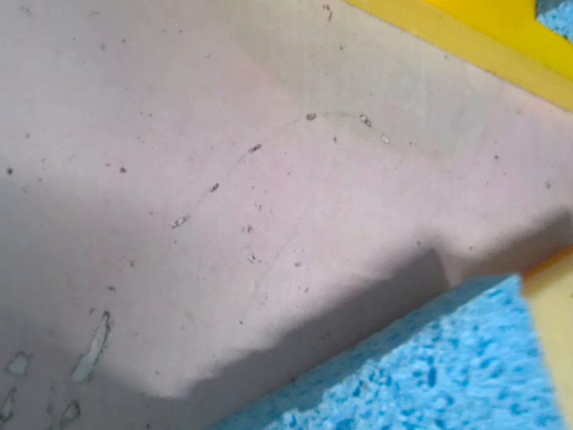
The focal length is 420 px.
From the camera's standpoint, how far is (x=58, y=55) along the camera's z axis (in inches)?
3.81

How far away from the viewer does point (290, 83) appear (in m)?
0.133

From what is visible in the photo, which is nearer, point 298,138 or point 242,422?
point 242,422

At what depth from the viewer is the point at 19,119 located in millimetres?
90

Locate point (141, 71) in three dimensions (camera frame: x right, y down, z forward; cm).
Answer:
(-3.8, -3.4, 10.8)

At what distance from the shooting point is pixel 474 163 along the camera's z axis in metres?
0.172

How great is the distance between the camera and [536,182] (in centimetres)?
19.1

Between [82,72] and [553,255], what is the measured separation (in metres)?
0.184

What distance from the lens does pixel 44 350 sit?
0.277 ft

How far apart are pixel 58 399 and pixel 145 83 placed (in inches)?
2.97

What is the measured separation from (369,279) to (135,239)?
0.244ft

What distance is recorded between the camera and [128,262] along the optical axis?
9.8 centimetres

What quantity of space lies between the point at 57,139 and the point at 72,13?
30 mm

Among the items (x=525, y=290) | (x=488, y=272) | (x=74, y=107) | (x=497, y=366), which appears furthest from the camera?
(x=488, y=272)

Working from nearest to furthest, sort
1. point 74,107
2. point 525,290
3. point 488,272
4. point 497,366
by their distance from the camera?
point 74,107 → point 497,366 → point 525,290 → point 488,272

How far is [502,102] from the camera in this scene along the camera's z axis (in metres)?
0.186

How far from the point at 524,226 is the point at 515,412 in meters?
0.080

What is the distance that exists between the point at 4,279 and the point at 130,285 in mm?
28

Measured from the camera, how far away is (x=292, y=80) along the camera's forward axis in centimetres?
13.3

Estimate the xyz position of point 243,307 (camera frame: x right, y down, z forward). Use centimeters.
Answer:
(-1.2, 2.4, 11.3)

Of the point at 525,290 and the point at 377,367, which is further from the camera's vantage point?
the point at 525,290

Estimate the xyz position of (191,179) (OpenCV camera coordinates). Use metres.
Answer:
(-0.026, -0.008, 0.111)
